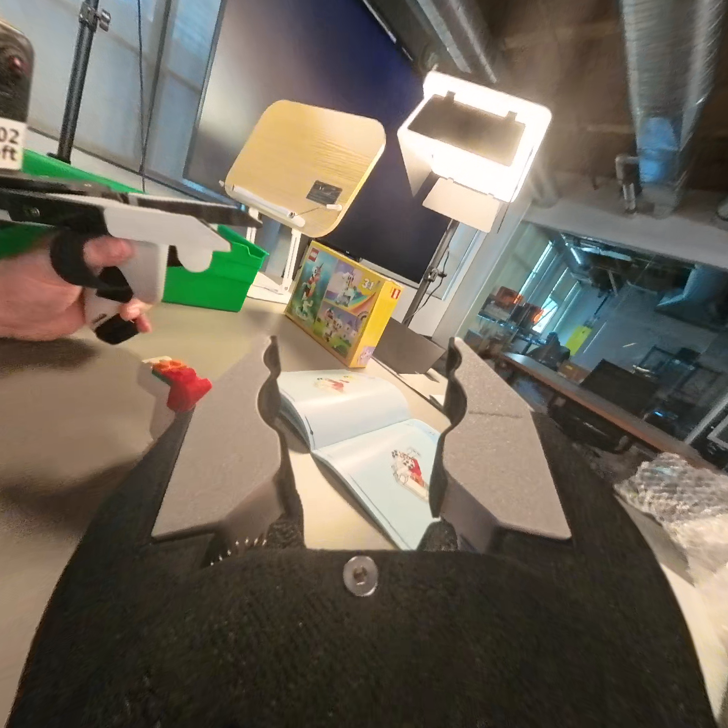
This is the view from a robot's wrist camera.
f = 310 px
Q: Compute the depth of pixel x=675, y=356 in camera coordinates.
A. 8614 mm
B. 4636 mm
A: B
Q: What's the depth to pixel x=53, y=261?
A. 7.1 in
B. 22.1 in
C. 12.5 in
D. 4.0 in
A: A
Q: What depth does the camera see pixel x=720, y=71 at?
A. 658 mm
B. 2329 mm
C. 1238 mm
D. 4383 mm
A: B
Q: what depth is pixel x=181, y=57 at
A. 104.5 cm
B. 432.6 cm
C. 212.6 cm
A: C
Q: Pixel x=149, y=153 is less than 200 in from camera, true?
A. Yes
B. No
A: A
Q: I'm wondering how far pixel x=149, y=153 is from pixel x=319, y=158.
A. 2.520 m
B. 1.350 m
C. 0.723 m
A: A
